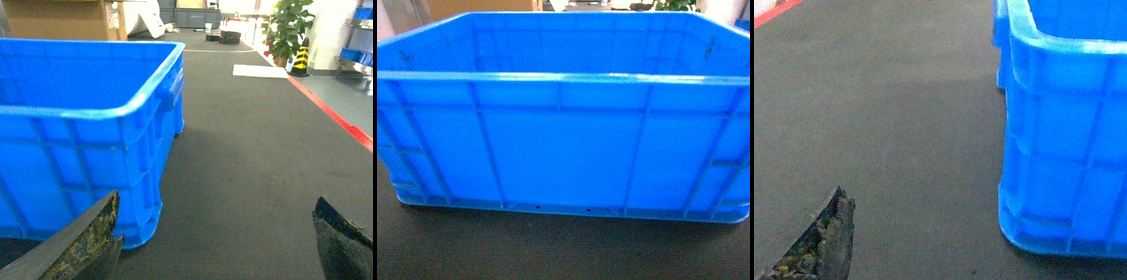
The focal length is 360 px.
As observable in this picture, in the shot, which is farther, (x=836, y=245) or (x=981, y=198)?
(x=981, y=198)

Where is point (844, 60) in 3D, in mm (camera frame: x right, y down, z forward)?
(-155, -130, 595)

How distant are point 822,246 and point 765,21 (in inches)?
33.43

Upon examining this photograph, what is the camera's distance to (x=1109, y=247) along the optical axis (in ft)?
0.846

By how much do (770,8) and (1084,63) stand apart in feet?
3.029

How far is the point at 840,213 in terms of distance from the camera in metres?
0.094

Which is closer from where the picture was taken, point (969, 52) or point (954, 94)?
point (954, 94)

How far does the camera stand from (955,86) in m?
0.510

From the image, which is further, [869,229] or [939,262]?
[869,229]

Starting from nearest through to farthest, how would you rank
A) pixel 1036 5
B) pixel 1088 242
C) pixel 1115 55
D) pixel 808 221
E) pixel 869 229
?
pixel 808 221 → pixel 1115 55 → pixel 1088 242 → pixel 869 229 → pixel 1036 5

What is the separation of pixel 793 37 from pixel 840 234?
0.693 metres

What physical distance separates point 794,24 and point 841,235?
781mm

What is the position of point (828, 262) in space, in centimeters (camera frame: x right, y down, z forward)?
(-2.5, 2.8, 8.5)

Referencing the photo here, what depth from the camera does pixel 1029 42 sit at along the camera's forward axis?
0.587 feet

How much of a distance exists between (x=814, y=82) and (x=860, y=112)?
0.402 feet

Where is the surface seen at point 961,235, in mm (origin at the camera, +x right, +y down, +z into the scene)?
(17, 77, 296)

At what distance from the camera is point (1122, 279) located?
10.10 inches

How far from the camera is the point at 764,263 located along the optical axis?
0.240 ft

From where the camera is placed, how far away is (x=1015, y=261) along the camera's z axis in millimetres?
274

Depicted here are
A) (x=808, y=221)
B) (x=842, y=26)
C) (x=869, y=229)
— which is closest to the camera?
(x=808, y=221)

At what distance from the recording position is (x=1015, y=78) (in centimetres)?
21.0

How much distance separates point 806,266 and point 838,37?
676 mm

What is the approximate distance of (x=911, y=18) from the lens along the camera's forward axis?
0.796 metres
